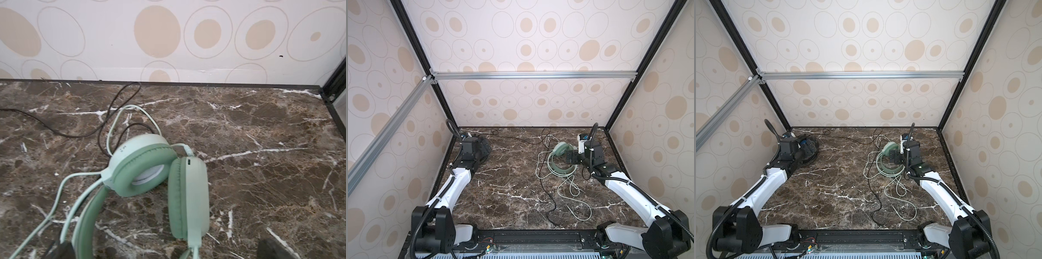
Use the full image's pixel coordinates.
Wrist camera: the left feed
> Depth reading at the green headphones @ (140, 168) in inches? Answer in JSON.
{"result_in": 9.6}
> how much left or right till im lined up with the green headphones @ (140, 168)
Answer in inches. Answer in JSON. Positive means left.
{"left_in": 1.3}
